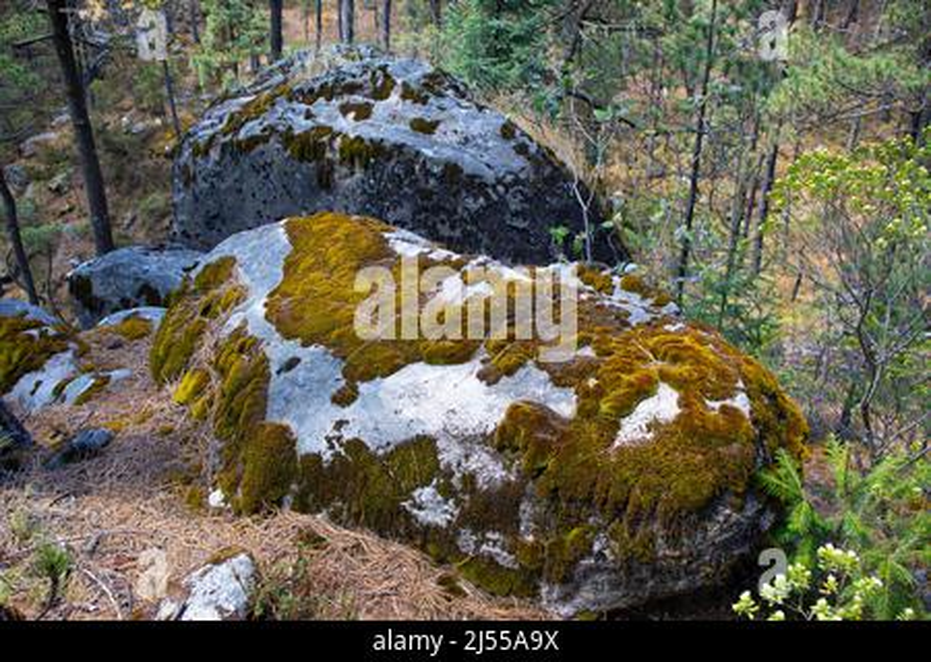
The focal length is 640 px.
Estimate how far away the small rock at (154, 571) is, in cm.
295.7
